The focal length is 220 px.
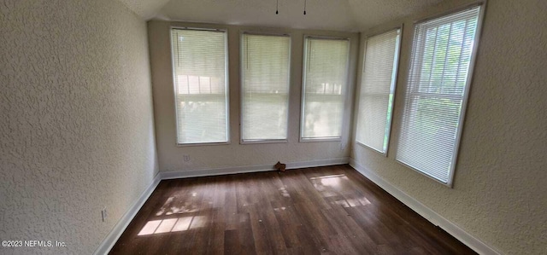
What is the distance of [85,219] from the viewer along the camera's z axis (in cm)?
161

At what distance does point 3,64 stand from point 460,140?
314 centimetres

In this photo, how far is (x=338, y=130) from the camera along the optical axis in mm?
3766

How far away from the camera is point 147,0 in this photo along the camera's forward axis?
233cm

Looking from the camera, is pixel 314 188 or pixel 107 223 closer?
pixel 107 223

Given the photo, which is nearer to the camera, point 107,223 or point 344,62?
point 107,223

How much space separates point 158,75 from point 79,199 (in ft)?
6.02

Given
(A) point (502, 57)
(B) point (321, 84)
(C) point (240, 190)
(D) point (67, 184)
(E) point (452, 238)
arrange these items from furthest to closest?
1. (B) point (321, 84)
2. (C) point (240, 190)
3. (E) point (452, 238)
4. (A) point (502, 57)
5. (D) point (67, 184)

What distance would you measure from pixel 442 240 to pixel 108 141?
311cm

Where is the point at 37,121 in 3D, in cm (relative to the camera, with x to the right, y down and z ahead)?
(-129, -3, 122)

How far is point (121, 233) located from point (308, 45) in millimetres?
3199

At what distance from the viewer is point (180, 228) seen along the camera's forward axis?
215 cm

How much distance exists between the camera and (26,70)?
3.77 feet

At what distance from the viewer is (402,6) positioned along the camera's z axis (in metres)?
2.50

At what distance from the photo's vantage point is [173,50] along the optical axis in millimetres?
2922

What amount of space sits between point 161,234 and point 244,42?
2.51 meters

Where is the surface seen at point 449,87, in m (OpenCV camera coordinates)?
(1.66, -0.38, 2.09)

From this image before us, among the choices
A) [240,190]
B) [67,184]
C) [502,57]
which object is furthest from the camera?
[240,190]

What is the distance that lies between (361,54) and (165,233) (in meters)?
3.45

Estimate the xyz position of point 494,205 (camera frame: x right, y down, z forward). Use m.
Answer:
(1.79, 0.64, 1.81)

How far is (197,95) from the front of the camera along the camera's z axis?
10.2 feet

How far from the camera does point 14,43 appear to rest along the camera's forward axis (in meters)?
1.09

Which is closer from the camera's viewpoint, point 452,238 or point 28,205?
point 28,205
